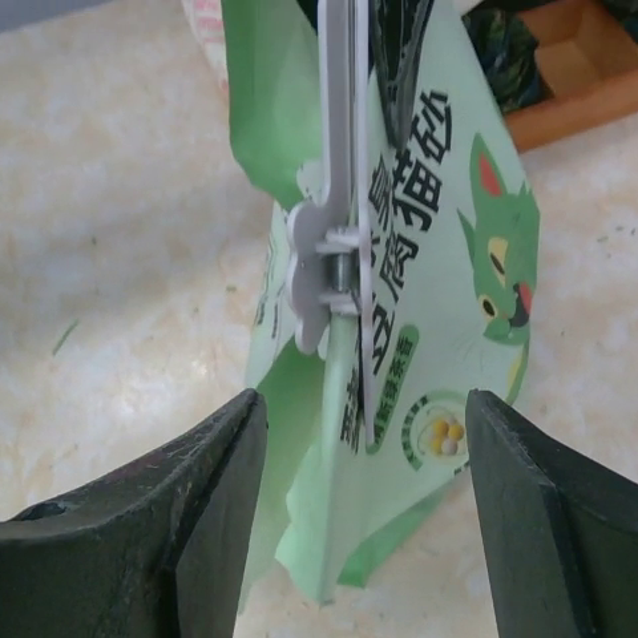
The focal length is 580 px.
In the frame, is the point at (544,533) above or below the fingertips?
below
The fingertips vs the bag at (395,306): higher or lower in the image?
lower
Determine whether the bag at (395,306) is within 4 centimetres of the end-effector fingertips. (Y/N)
N
